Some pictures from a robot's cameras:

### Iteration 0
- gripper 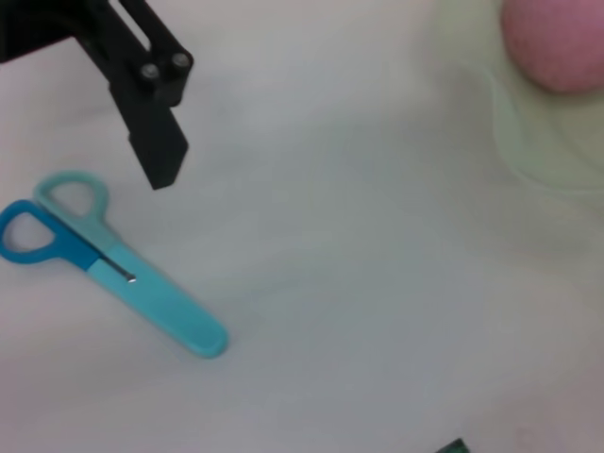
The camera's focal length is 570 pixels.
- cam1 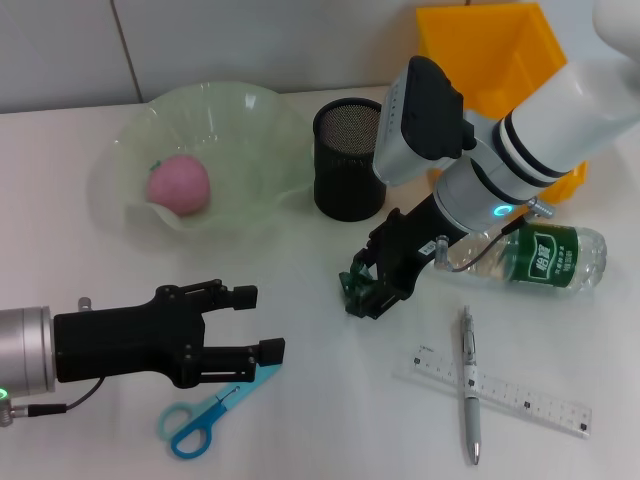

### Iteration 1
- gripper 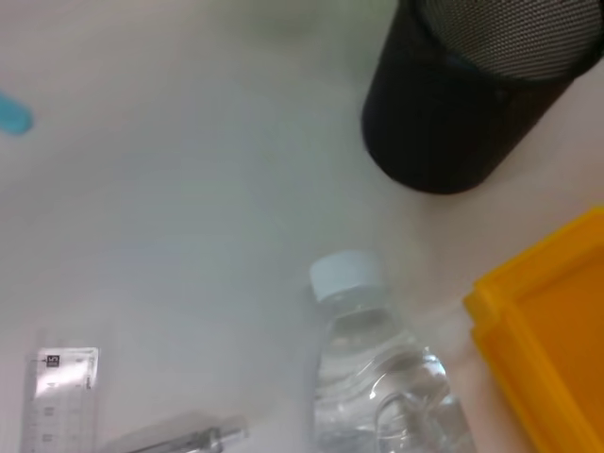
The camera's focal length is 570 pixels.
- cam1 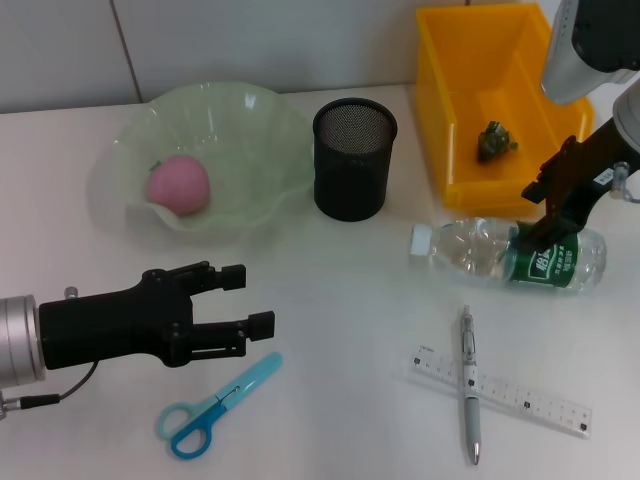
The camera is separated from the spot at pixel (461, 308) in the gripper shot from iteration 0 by 23.1 cm.
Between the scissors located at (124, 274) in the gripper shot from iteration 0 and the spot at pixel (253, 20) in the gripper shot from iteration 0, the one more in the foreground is the scissors located at (124, 274) in the gripper shot from iteration 0.
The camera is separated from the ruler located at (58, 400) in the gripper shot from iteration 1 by 24.8 cm.
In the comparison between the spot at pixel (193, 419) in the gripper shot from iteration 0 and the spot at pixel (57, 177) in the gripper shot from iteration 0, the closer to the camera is the spot at pixel (193, 419) in the gripper shot from iteration 0.
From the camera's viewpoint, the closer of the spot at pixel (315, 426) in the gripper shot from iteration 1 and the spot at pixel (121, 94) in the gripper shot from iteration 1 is the spot at pixel (315, 426) in the gripper shot from iteration 1.
